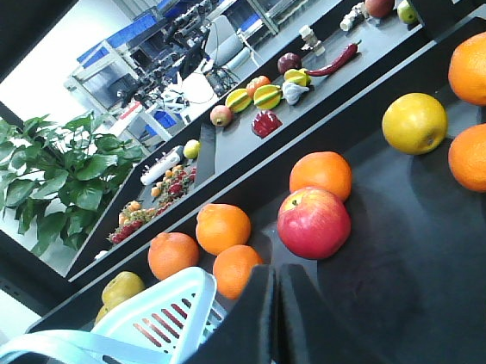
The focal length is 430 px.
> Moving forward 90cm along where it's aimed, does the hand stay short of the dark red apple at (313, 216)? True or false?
false
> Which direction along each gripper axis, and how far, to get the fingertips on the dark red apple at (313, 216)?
right by 0.049m, down by 0.147m and forward by 0.380m
